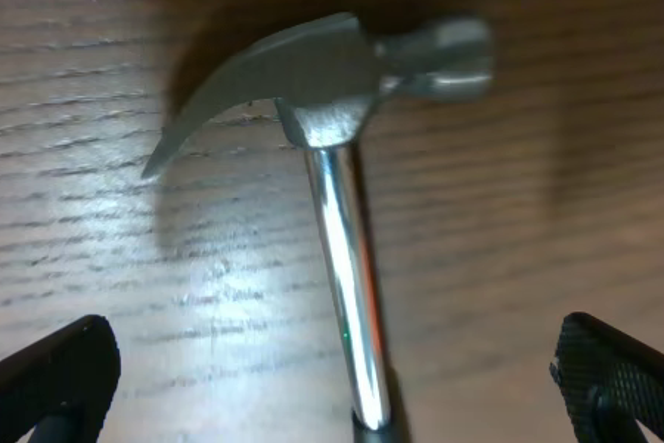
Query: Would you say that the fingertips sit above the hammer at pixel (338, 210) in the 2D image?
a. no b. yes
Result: a
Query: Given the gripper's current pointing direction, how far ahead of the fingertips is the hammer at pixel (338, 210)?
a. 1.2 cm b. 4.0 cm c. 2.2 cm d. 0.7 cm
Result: c
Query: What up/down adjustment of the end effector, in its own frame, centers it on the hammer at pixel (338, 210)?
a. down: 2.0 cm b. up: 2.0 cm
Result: b
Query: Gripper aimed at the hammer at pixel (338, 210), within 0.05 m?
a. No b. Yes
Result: b
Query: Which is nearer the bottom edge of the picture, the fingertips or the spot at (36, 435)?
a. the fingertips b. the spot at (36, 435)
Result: b
